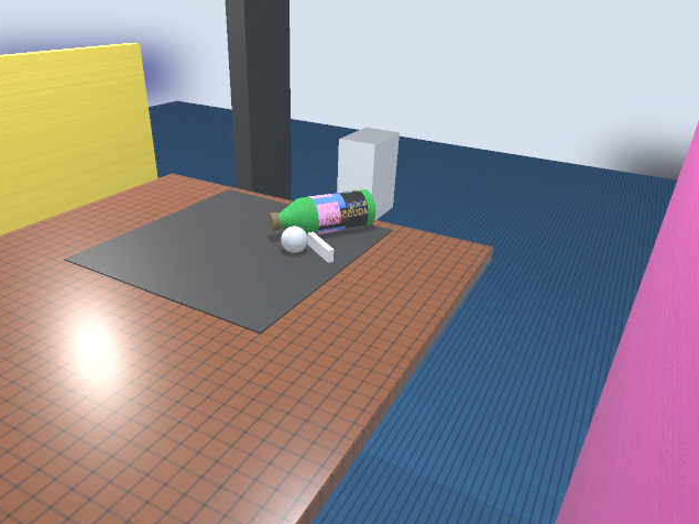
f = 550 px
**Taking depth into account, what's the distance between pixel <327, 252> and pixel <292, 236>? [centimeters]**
about 6.2 cm

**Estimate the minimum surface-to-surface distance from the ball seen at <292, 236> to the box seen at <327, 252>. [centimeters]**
about 0.9 cm

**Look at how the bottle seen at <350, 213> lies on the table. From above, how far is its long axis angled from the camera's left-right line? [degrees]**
about 28 degrees

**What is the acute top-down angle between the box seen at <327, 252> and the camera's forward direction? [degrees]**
about 31 degrees

